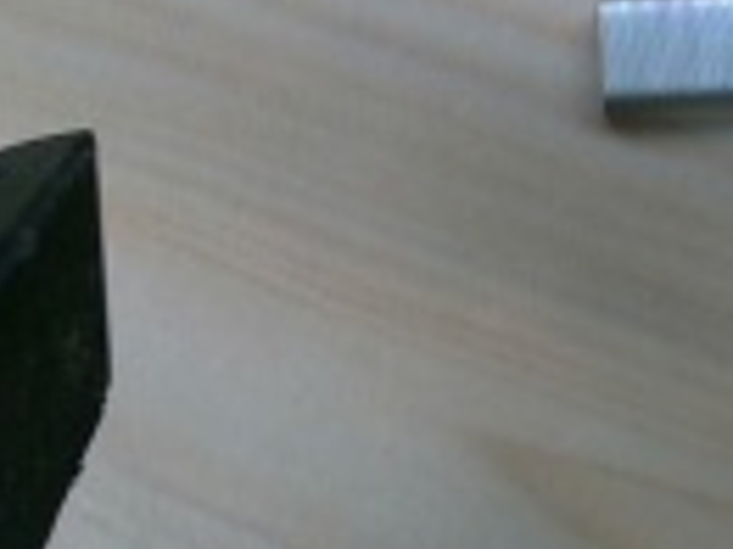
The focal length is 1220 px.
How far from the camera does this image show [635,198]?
14.7 centimetres

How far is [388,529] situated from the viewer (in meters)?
0.154

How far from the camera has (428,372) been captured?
6.00 inches

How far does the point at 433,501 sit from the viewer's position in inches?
6.01

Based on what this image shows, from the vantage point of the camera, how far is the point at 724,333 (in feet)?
0.478

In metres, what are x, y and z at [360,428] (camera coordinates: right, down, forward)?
(-0.001, 0.019, 0.154)

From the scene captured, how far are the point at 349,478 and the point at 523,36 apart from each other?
0.194 feet

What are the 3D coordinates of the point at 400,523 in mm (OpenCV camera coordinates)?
(4, 30, 153)

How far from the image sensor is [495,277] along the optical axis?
15.0 cm

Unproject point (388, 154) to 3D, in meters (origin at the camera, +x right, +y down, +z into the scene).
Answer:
(0.003, -0.015, 0.152)

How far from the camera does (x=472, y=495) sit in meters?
0.152

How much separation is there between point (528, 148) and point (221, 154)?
39 mm

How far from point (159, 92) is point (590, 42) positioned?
0.183 ft

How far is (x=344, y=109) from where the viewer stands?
153 millimetres

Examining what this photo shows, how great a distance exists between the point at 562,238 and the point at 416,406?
0.027 m

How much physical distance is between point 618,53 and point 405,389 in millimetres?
49

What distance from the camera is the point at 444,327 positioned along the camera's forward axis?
152 mm

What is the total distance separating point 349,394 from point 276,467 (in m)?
0.013
